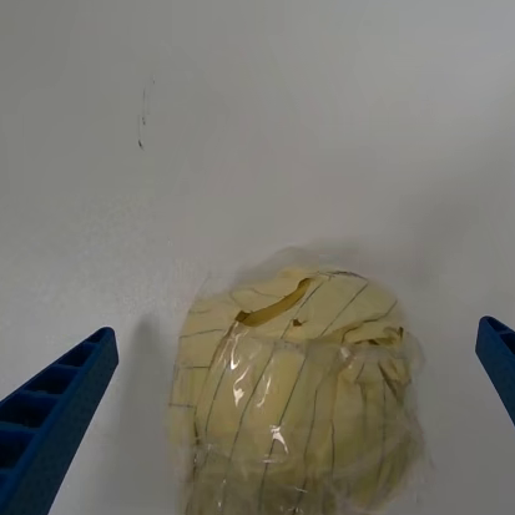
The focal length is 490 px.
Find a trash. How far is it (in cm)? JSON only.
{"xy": [293, 407], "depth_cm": 9.5}
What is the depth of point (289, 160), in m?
0.168
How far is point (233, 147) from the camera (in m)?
0.168
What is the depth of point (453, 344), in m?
0.158
